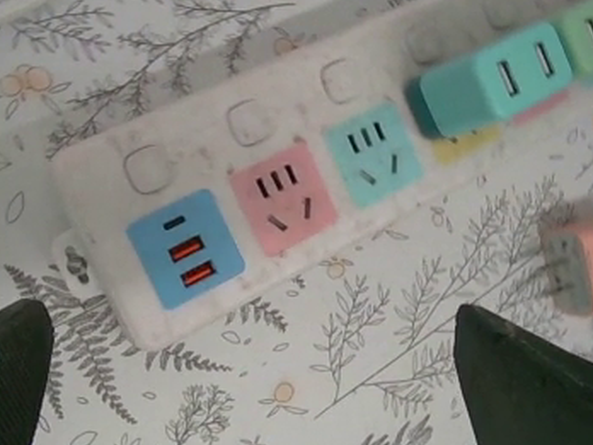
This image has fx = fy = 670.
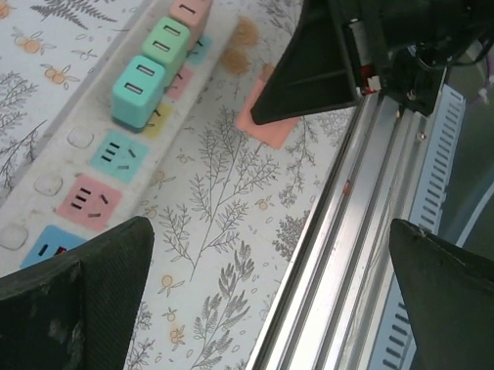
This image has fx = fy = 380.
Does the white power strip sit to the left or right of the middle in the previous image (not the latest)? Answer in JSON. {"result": "left"}
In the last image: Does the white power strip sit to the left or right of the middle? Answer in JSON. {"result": "left"}
